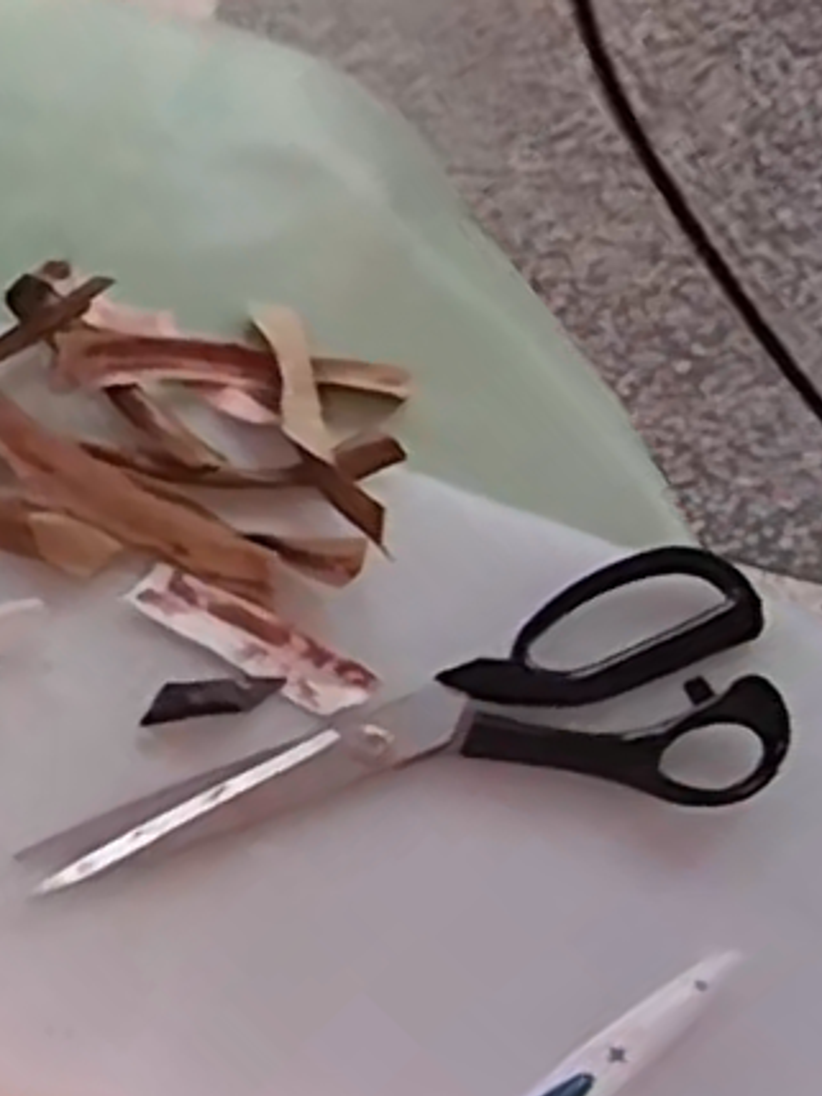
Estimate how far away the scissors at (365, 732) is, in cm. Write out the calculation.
Edges: (19, 855), (786, 756)
Real size across the view ≈ 21.9 cm
Size in pixels = √((786 − 19)² + (855 − 756)²) = 773 px
Focal length ≈ 1530 px
Distance from the camera = focal length × real size ÷ size in pixels = 1530 × 21.9 ÷ 773 = 43.3 cm
